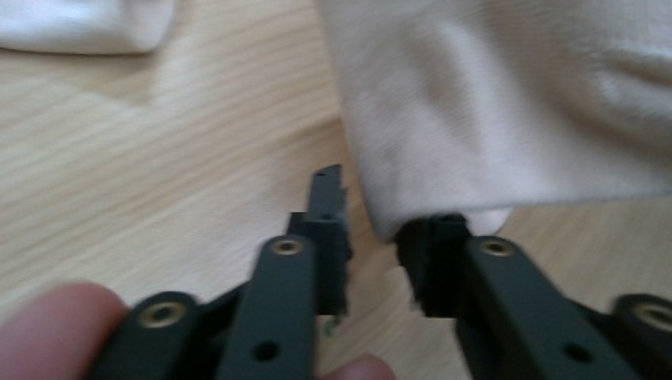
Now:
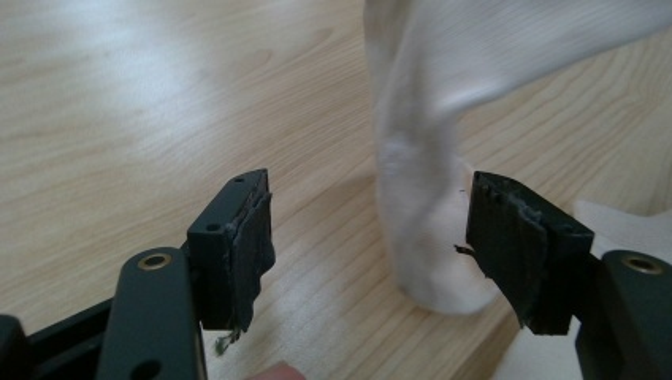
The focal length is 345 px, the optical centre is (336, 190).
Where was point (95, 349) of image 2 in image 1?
on the gripper
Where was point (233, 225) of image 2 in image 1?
on the gripper
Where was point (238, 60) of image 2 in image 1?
out of view
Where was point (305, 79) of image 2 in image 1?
out of view
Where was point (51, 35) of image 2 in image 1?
out of view
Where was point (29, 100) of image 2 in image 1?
out of view
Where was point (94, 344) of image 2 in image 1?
on the gripper
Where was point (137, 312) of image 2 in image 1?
on the gripper
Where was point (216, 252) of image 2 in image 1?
on the gripper
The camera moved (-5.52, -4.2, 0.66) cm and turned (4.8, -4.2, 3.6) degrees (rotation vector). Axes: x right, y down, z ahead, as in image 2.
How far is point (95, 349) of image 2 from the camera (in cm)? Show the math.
In image 1: it moves with the camera, so can't triangulate
Depth ≈ 5.7 cm
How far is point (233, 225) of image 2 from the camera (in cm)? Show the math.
In image 1: it moves with the camera, so can't triangulate
Depth ≈ 7.2 cm
